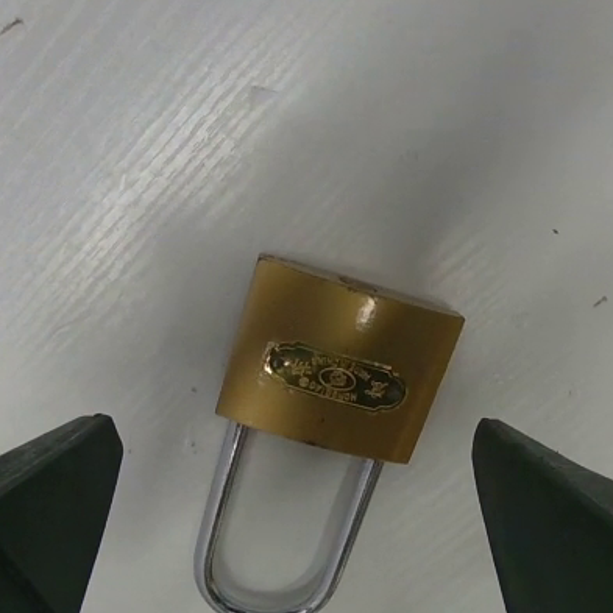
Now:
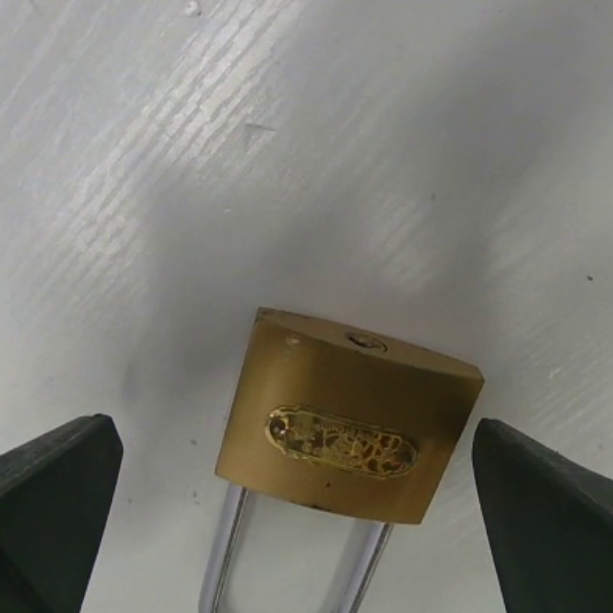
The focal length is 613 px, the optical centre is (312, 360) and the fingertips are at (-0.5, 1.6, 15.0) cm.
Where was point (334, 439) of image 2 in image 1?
[329, 373]
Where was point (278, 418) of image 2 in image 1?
[277, 354]
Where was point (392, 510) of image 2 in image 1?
[382, 447]
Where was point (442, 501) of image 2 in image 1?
[428, 442]
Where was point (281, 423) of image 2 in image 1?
[280, 358]
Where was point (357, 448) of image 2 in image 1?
[351, 382]
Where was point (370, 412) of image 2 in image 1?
[361, 348]
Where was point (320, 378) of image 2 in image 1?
[317, 314]
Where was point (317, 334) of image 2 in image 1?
[314, 273]
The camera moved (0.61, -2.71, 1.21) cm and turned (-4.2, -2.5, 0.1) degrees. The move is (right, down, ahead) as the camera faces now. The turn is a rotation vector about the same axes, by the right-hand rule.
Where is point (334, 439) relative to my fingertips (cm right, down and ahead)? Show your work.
In image 1: (329, 373)
Lens distortion: small
Without the rotation = (329, 373) rotated by (4.2, 2.5, -0.1) degrees = (356, 328)
Parallax in y = 328 - 439 = -111 px
Pixels from centre = 328 - 360 = -32 px
Depth = (focal length * move down - pixels from centre * move ahead) / parallax = (613 * (-2.71) - (-32) * 1.21) / (-111) = (-1661.23 - (-38.72)) / (-111) = -1622.51 / (-111) = 14.6 cm
Right of the camera = (x - centre x) * depth / focal length = (334 - 312) * 14.6 / 613 = 0.5 cm
Down from the camera = (y - centre y) * depth / focal length = (439 - 360) * 14.6 / 613 = 1.9 cm
From the fingertips = (right, down, depth) - fingertips = (0.5, 1.9, 14.6) - (-0.5, 1.6, 15.0) = (1.0, 0.3, -0.4) cm
Between the fingers? yes
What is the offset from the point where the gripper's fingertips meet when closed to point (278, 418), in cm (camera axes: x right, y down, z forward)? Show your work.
In image 1: (277, 354)
Lens distortion: small
Without the rotation = (277, 354) rotated by (4.2, 2.5, -0.1) degrees = (304, 309)
Parallax in y = 309 - 418 = -109 px
Pixels from centre = 309 - 360 = -51 px
Depth = (focal length * move down - pixels from centre * move ahead) / parallax = (613 * (-2.71) - (-51) * 1.21) / (-109) = (-1661.23 - (-61.71)) / (-109) = -1599.52 / (-109) = 14.7 cm
Right of the camera = (x - centre x) * depth / focal length = (278 - 312) * 14.7 / 613 = -0.8 cm
Down from the camera = (y - centre y) * depth / focal length = (418 - 360) * 14.7 / 613 = 1.4 cm
From the fingertips = (right, down, depth) - fingertips = (-0.8, 1.4, 14.7) - (-0.5, 1.6, 15.0) = (-0.3, -0.2, -0.3) cm
Between the fingers? yes
